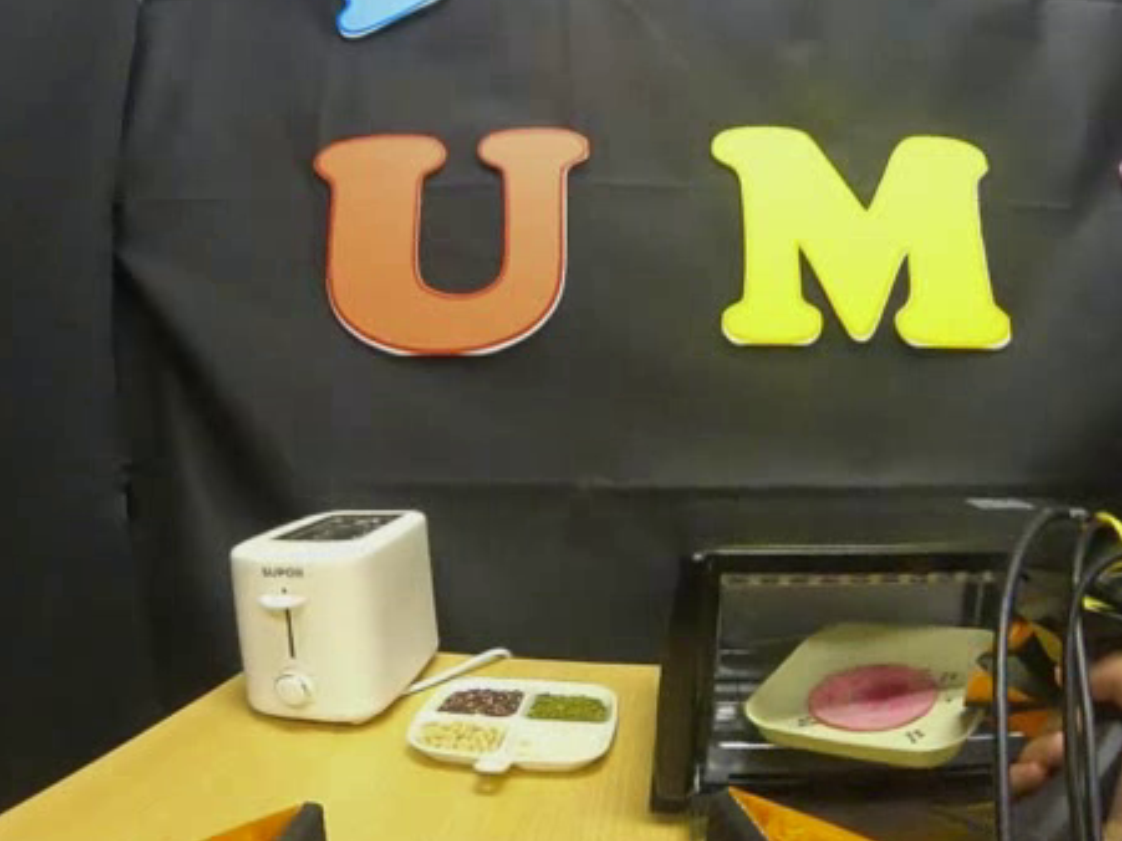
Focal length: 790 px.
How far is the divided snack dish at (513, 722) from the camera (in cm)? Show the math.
Actual size ≈ 14.9 cm
Edges: (411, 727), (618, 727)
Apparent size = 618 - 411 = 207 px
Distance = focal length * actual size / apparent size = 790 * 14.9 / 207 = 56.9 cm
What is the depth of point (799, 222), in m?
0.764
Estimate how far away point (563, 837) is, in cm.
41.7
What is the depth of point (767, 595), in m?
0.429
